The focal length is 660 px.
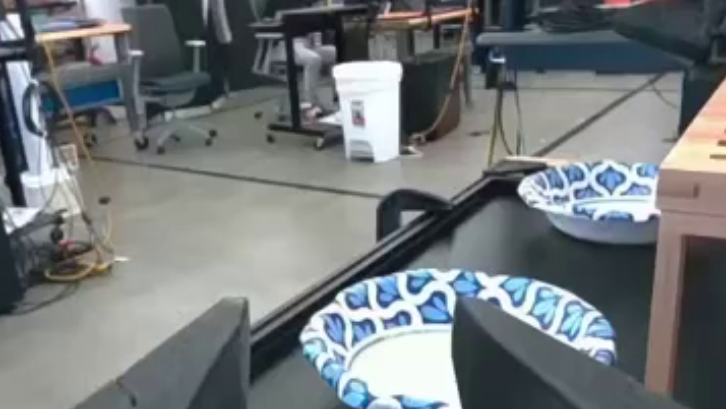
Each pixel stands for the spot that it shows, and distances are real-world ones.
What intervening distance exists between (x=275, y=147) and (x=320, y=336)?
4.535 metres

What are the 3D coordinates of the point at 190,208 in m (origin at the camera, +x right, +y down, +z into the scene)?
(-0.978, 0.022, 3.623)

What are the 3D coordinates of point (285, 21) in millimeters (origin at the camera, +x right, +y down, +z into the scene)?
(-562, -1302, 4660)

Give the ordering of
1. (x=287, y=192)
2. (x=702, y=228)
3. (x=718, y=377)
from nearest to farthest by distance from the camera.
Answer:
(x=702, y=228)
(x=718, y=377)
(x=287, y=192)

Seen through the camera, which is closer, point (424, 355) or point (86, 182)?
point (424, 355)

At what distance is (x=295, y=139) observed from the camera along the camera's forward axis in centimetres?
504.4

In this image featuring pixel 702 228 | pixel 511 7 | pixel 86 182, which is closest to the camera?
pixel 702 228

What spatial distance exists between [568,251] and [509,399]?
566 mm

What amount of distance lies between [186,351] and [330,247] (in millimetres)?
2902

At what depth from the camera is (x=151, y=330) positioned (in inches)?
90.44

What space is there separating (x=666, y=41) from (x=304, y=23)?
169.55 inches

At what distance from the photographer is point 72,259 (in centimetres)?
299.3

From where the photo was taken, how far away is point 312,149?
472.6 centimetres

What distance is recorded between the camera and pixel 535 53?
118.9 cm

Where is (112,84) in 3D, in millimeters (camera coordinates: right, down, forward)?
(-1967, -943, 4985)

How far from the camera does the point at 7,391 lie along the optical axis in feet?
6.373

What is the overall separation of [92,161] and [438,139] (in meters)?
2.592

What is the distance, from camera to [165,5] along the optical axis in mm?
5658

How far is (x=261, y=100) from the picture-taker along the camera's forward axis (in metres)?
6.203

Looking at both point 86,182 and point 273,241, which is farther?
point 86,182

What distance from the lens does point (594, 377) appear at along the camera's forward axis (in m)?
0.078

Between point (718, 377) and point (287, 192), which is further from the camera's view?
point (287, 192)

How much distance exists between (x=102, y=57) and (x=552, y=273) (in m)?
5.131
